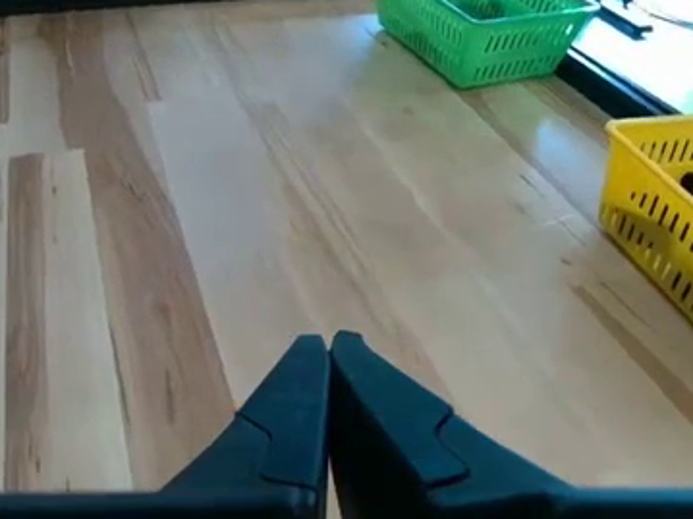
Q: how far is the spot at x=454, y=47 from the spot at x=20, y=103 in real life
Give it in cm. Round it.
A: 30
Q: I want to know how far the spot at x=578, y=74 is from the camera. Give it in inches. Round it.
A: 19
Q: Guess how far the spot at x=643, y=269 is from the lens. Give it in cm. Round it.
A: 34
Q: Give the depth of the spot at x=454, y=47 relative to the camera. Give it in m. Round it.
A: 0.46
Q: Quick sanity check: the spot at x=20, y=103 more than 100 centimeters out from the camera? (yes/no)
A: No
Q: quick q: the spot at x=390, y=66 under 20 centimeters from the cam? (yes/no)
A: No
